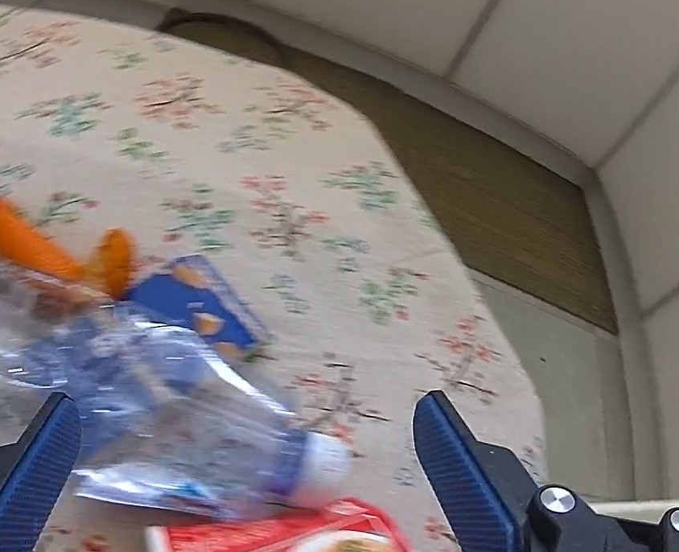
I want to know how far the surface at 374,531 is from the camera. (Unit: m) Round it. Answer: 0.16 m
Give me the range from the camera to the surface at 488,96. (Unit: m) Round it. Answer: 0.89 m
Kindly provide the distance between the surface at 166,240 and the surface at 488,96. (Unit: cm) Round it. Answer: 82 cm
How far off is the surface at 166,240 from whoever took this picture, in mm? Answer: 242 mm
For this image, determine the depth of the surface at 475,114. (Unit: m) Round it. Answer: 0.95 m
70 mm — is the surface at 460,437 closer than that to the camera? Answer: no
